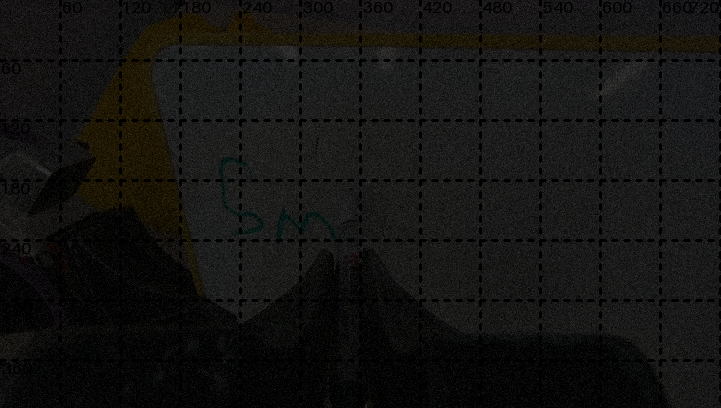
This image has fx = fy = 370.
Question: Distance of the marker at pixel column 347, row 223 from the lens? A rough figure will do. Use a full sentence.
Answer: From where the picture was taken, the marker at pixel column 347, row 223 is about 165 mm away.

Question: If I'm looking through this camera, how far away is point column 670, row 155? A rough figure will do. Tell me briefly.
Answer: Point column 670, row 155 is at a depth of 158 mm.

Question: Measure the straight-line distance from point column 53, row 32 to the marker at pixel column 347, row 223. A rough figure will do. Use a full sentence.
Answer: A straight line from point column 53, row 32 to the marker at pixel column 347, row 223 would be 613 mm long.

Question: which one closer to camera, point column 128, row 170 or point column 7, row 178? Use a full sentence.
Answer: Between point column 128, row 170 and point column 7, row 178, the lens is nearest to point column 7, row 178.

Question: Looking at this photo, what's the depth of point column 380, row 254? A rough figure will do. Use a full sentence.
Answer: Looking through the camera, point column 380, row 254 is about 220 mm away.

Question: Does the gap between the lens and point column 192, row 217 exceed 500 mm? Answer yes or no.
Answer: No.

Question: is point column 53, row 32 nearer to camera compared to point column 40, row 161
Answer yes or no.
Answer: No.

